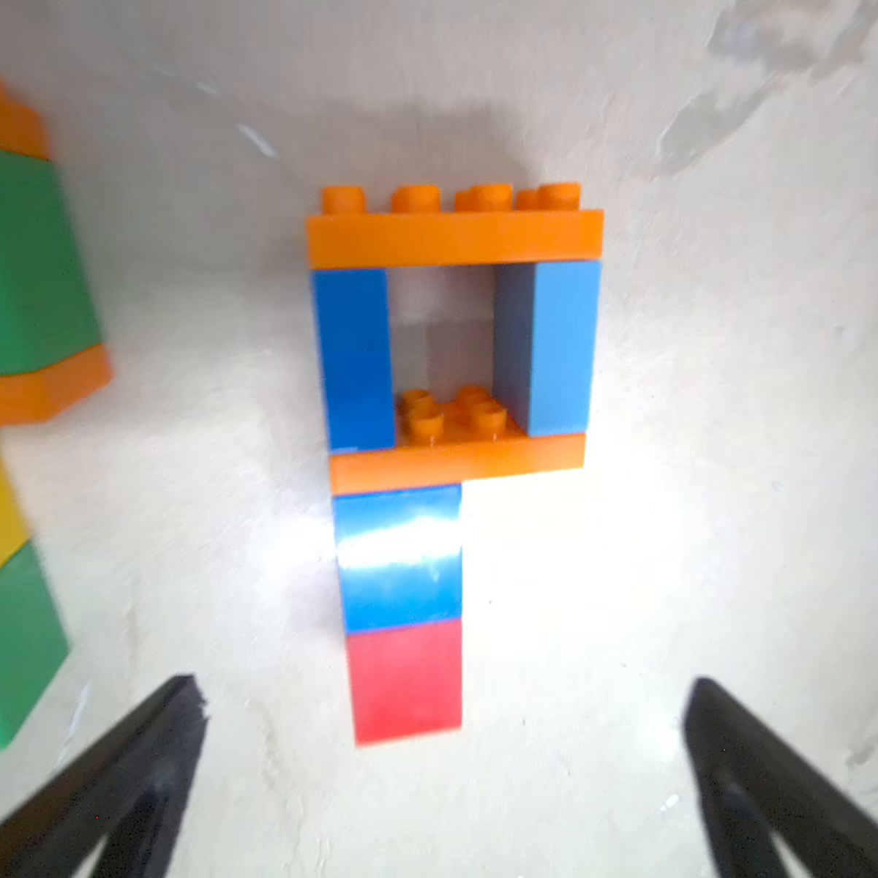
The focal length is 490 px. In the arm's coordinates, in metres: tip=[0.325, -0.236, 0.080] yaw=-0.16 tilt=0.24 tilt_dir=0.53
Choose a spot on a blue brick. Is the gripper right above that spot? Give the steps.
Blue brick: pixel (396, 528)
Going straight down, the gripper lands at: (420, 591)
Error right in the image ≈ -0.006 m
Error up in the image ≈ 0.018 m
Image right, in the arm's axes = (cos(yaw), sin(yaw)) = (cos(-0.16), sin(-0.16)) = (0.987, -0.159)
Image up, in the arm's axes = (-sin(yaw), cos(yaw)) = (0.159, 0.987)
Move = error right · image right + error up · image up = -0.006 · (0.987, -0.159) + 0.018 · (0.159, 0.987) = (-0.003, 0.019) m
Target = tip + move = (0.325, -0.236) + (-0.003, 0.019) = (0.322, -0.217) m
Distance to move = √((-0.003)² + 0.019²) = 0.019 m
Lined up (within 0.02 m)? 0.019 < 0.02, so yes
